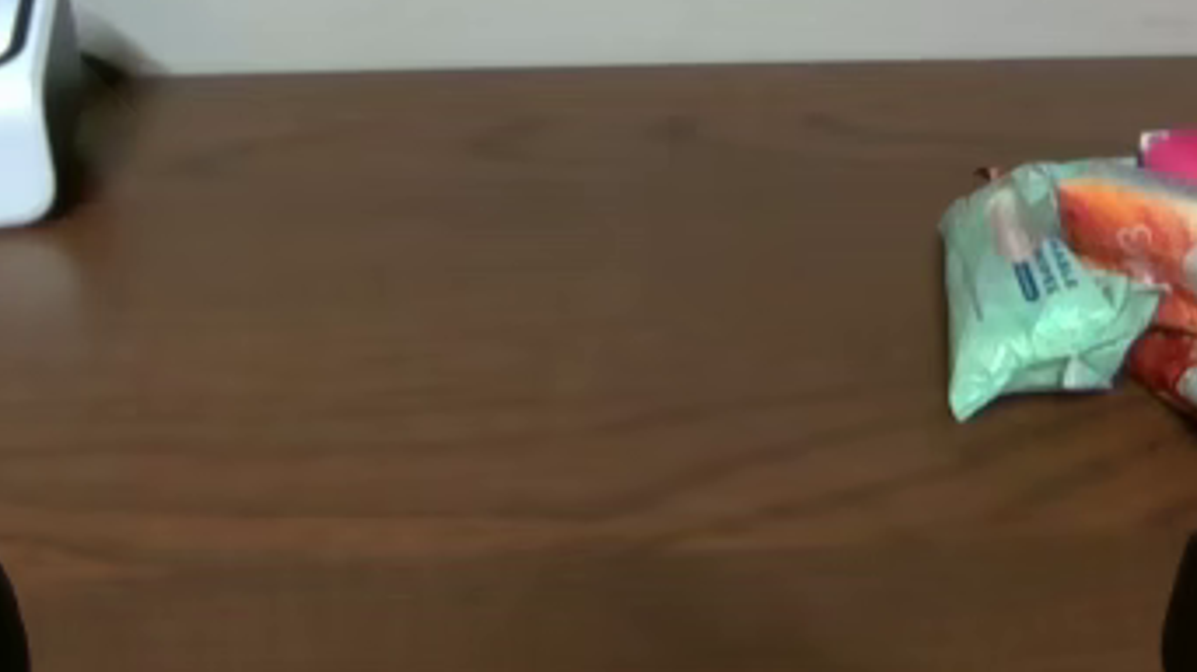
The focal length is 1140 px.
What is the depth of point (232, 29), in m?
0.586
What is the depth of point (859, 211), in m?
0.490
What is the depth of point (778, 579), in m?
0.315
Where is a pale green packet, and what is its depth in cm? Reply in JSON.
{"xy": [1048, 313], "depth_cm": 37.0}
